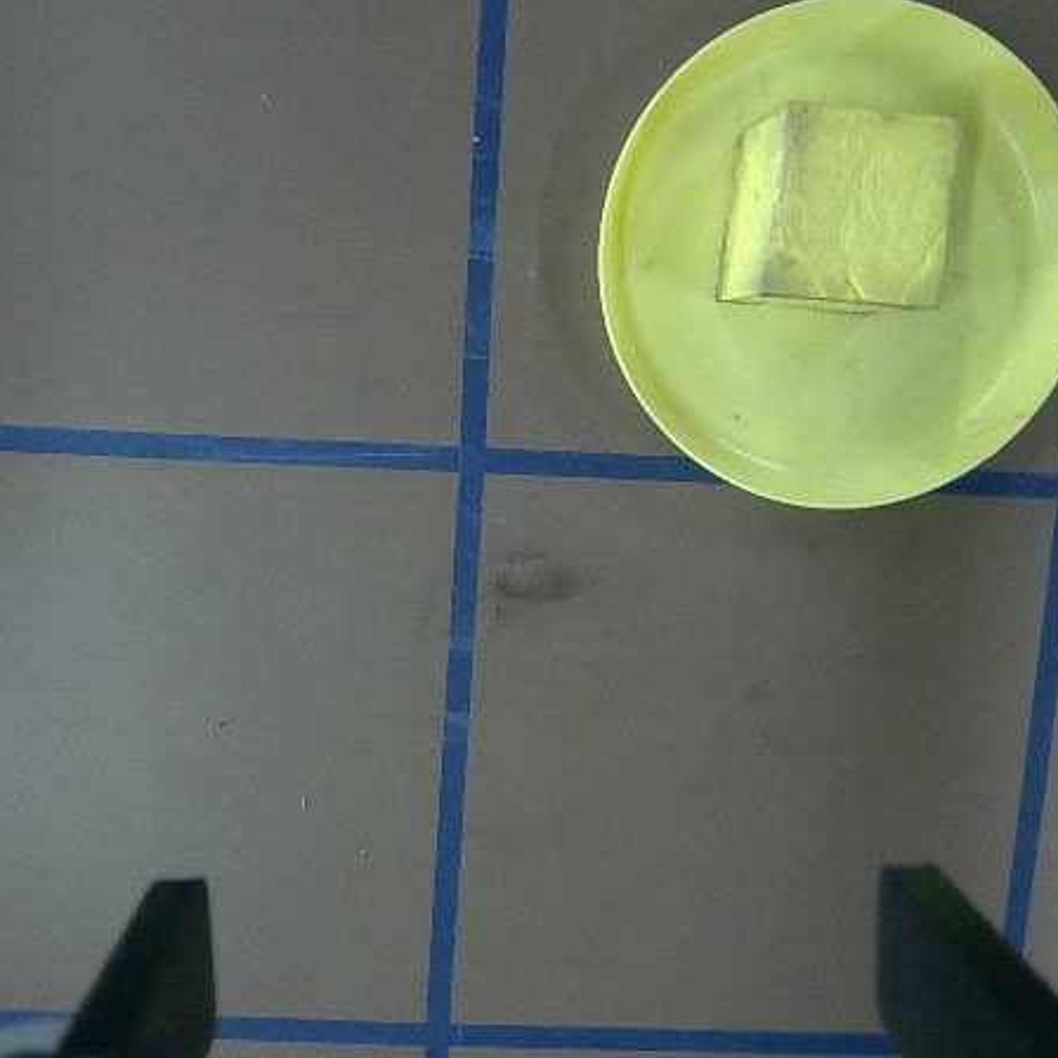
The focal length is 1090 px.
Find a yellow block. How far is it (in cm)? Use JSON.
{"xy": [841, 211], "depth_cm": 35.5}
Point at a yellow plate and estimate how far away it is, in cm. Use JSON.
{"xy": [683, 350], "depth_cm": 41.7}
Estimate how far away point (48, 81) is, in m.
0.399
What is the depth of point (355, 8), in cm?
40.0
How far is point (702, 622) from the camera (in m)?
0.434
